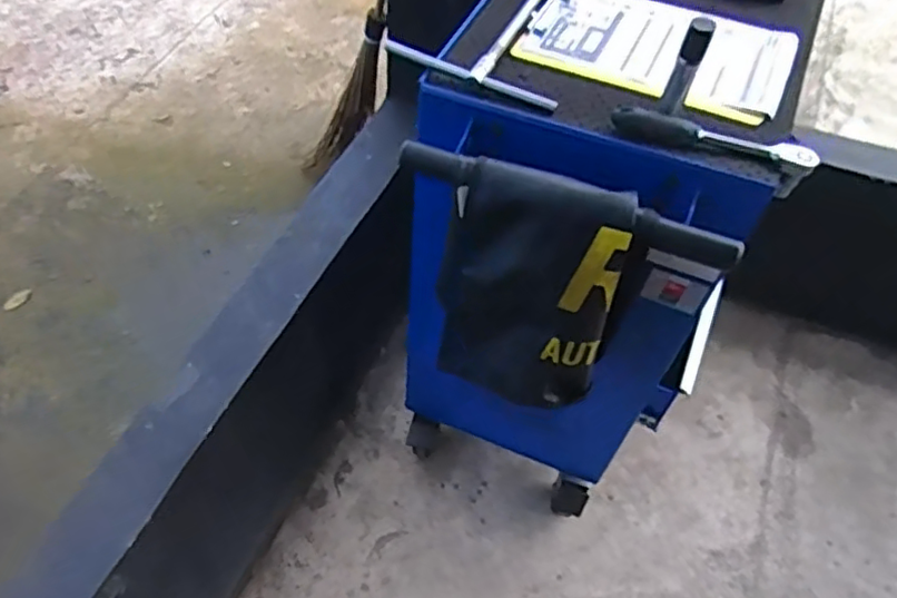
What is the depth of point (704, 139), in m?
0.80
